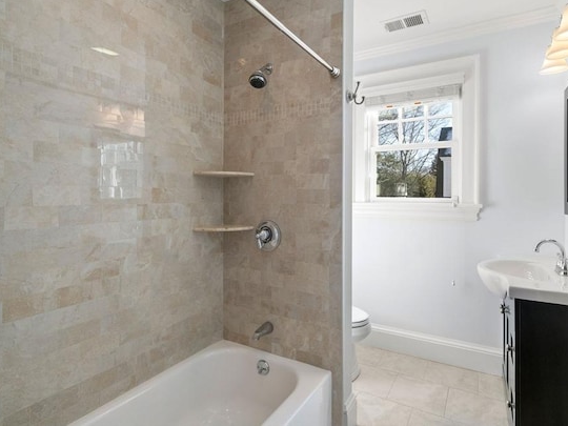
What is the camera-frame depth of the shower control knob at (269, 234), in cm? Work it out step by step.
Edge pixels: (268, 220), (268, 251)
True size across the view: about 17.3 cm
Size in the image = 251 - 220 = 31 px
Focal length: about 320 px
Depth = focal length * true size / size in the image = 320 * 17.3 / 31 = 178.6 cm
